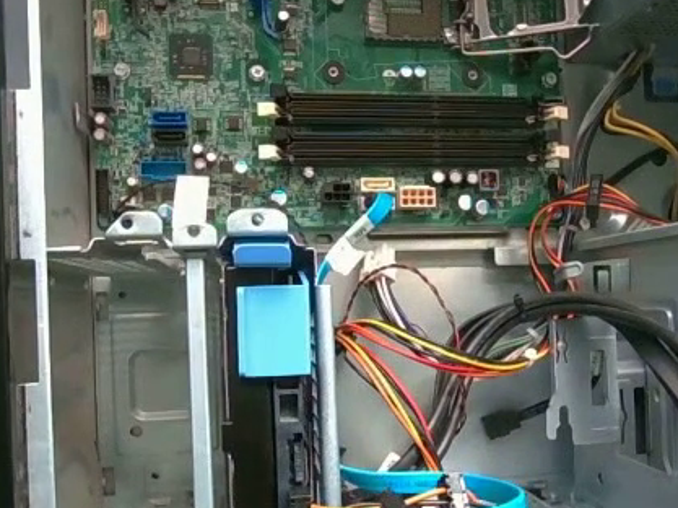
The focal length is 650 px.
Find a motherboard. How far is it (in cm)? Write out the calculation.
Location: (278, 57)
Edges: (91, 63), (558, 63)
Size in the image = 558 - 91 = 467 px
Real size ~ 24.0 cm
Distance from the camera = focal length * real size / size in the image = 650 * 24.0 / 467 = 33.4 cm
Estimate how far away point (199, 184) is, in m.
0.262
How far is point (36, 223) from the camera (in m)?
0.164
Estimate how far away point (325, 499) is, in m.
0.193
